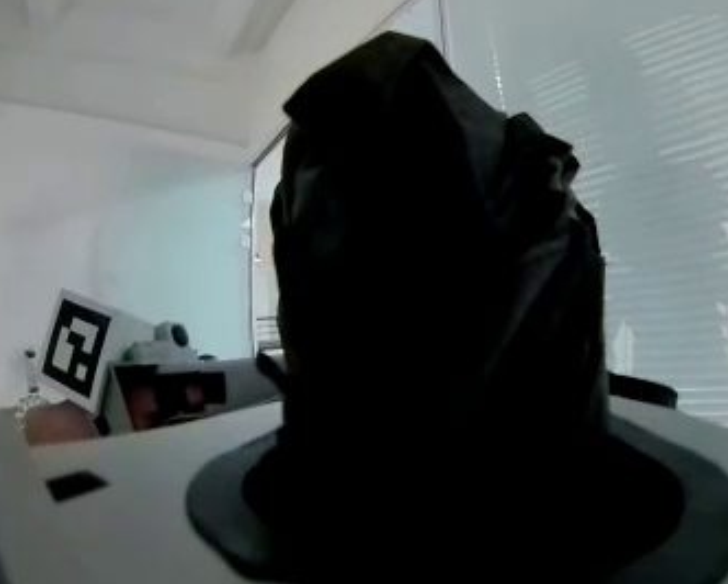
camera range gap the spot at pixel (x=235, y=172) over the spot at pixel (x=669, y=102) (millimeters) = 2287
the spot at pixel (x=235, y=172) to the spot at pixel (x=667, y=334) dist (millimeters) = 2930
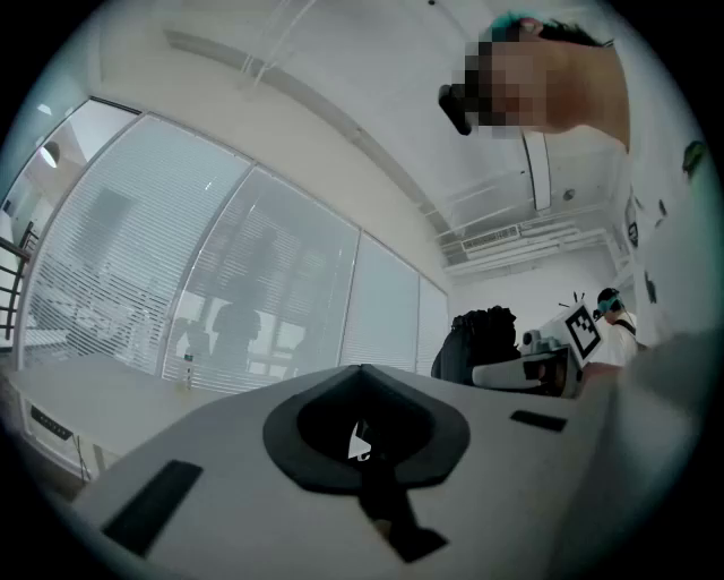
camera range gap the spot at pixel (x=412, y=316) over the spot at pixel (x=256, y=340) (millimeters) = 1161
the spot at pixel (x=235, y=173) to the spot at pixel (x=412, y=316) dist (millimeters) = 2264
